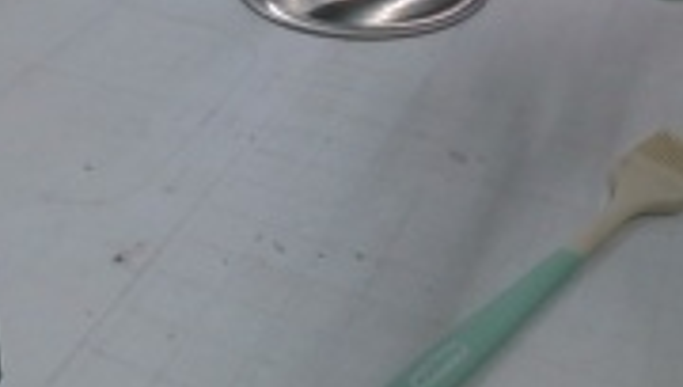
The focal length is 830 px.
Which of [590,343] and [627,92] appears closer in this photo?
[590,343]

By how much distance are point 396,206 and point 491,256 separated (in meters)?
0.043

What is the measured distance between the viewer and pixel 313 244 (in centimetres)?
31.1

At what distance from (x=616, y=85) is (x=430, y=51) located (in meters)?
0.090

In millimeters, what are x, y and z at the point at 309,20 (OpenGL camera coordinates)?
(-17, 91, -432)

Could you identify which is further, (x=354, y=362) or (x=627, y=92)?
(x=627, y=92)

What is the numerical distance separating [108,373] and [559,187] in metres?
0.190

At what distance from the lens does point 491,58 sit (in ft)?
1.357

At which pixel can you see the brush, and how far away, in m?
(533, 297), 0.289 m

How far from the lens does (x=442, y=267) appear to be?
0.303m

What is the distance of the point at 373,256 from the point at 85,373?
110 millimetres

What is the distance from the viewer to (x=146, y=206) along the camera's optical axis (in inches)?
12.77

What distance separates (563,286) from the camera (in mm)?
298

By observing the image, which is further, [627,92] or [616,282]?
[627,92]

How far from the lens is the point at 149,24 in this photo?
1.424 feet

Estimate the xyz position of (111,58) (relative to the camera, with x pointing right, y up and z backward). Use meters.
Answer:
(-0.115, 0.068, -0.408)

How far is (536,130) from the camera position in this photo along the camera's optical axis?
1.210ft

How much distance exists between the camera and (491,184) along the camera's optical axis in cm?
34.0
